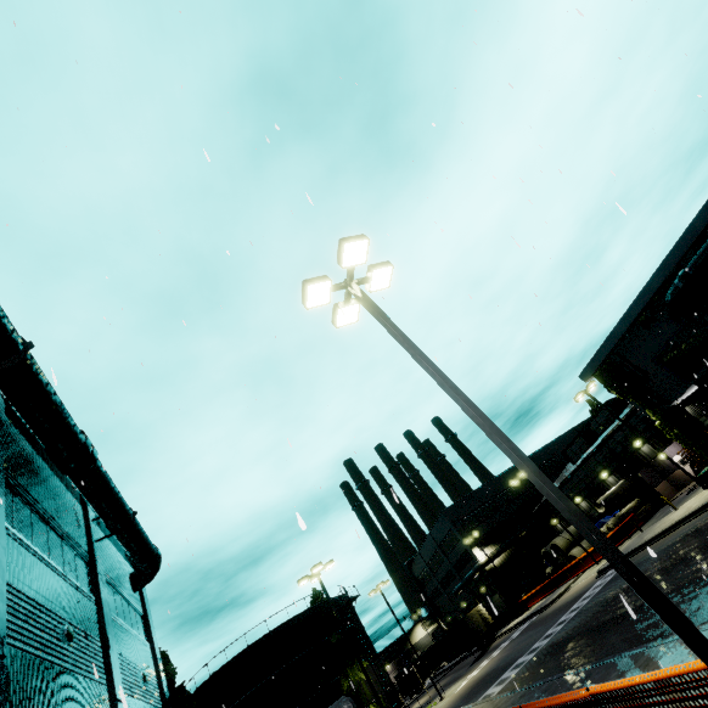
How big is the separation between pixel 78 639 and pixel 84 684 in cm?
124

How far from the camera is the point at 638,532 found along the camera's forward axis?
35120 mm

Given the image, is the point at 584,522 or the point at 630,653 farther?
the point at 630,653

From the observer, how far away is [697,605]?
11264 mm

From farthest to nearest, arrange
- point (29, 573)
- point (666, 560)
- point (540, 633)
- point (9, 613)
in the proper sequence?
point (540, 633) → point (666, 560) → point (29, 573) → point (9, 613)

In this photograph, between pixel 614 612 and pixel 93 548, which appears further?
pixel 614 612

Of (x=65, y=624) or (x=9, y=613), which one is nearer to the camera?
(x=9, y=613)

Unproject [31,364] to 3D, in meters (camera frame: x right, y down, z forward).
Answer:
(-8.60, 0.27, 10.58)

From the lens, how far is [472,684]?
96.9ft

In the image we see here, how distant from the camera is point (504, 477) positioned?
61186mm

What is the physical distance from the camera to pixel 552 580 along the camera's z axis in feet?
137

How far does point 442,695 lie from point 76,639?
123ft

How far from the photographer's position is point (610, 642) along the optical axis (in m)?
14.1

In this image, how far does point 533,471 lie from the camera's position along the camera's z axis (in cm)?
612

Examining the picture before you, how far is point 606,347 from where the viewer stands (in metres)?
28.2

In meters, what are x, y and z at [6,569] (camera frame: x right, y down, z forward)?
(-8.33, 5.19, 9.52)

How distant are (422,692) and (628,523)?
143 feet

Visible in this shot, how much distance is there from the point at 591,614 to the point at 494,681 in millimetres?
8423

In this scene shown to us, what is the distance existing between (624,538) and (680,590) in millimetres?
26633

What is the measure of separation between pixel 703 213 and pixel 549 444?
5289 cm

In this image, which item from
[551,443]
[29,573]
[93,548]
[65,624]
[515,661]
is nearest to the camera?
[29,573]

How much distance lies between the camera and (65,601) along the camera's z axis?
39.7 feet

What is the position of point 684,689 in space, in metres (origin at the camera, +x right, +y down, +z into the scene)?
(4.57, 4.63, 5.26)
